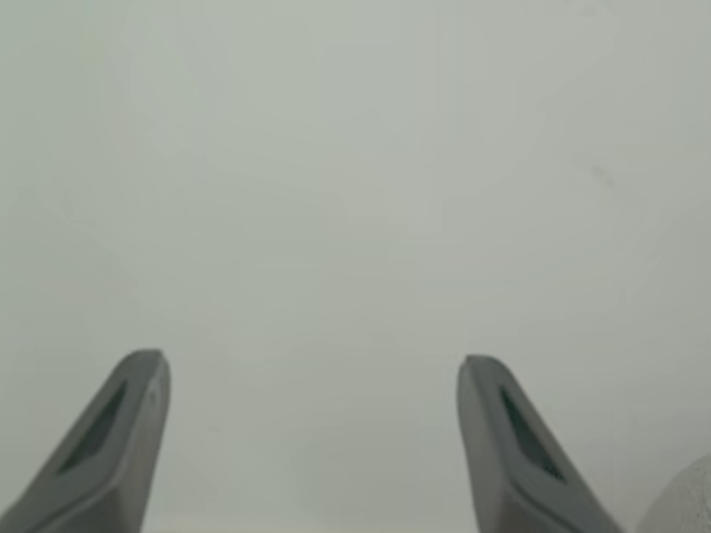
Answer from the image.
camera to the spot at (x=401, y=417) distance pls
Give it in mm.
684 mm
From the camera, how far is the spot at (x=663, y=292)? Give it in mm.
615 mm
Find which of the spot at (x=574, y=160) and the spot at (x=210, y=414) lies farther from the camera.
The spot at (x=210, y=414)
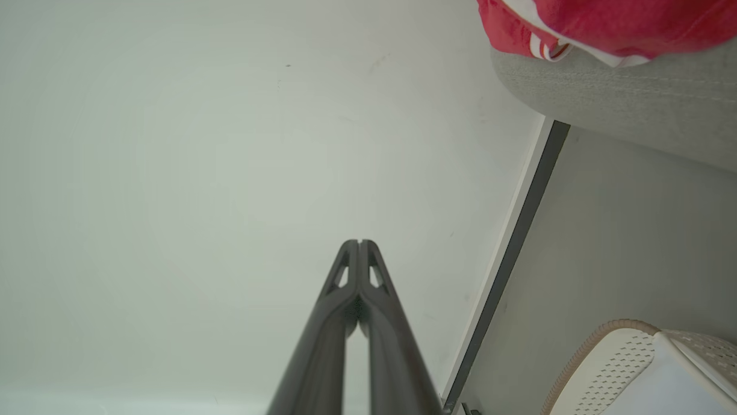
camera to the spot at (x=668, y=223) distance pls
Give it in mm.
434 mm
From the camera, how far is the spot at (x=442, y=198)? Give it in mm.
678 mm
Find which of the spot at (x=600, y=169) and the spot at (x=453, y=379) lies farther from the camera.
The spot at (x=453, y=379)
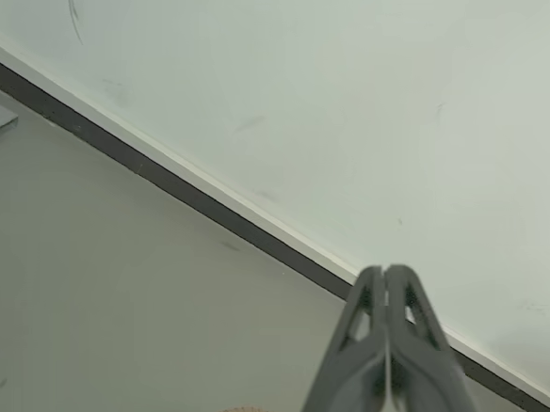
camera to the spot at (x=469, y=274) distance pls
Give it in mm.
732 mm
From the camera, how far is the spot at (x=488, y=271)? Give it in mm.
717 mm
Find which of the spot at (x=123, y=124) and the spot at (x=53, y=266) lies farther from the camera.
The spot at (x=123, y=124)
